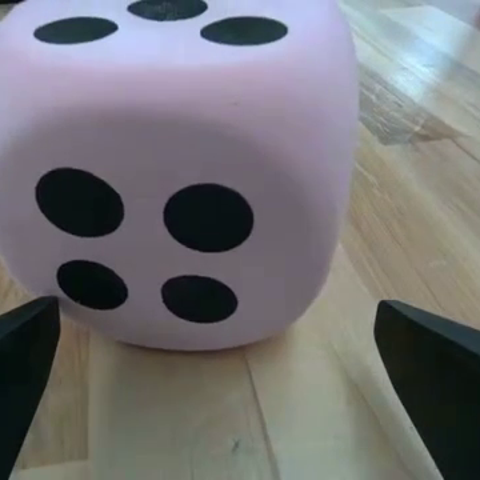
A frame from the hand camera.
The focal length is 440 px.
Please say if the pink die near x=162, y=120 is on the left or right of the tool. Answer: Left
